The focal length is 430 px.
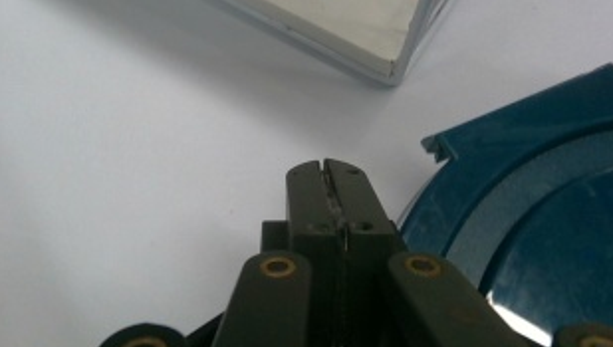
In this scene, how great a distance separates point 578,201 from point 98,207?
167 millimetres

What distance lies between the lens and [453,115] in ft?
0.60

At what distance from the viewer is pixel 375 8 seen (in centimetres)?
18.4

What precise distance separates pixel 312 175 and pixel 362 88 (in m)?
0.09

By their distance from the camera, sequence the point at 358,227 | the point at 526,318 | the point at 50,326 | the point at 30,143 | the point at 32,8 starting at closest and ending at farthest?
the point at 358,227
the point at 526,318
the point at 50,326
the point at 30,143
the point at 32,8

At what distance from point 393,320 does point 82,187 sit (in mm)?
146

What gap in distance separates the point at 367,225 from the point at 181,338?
0.133ft

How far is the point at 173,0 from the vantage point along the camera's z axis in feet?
0.67

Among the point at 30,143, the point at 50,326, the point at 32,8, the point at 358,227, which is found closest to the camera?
the point at 358,227

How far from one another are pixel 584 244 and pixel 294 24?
0.14 metres

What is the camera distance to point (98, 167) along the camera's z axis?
17.4 centimetres

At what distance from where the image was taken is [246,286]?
0.07 m

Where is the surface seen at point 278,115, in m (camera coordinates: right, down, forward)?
(-0.012, -0.024, 0.182)

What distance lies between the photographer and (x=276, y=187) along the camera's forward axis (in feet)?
0.56

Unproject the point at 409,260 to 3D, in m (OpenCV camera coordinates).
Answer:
(0.017, 0.015, 0.074)

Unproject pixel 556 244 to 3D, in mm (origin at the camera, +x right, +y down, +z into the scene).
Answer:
(70, 20, 125)

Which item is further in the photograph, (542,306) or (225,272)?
(225,272)

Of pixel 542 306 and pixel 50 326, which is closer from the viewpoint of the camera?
pixel 542 306

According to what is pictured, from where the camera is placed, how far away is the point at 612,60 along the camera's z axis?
19.3cm

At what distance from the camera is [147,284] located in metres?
0.16

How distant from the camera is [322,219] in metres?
0.09

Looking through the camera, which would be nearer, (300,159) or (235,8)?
(300,159)

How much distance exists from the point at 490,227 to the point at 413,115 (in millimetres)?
70
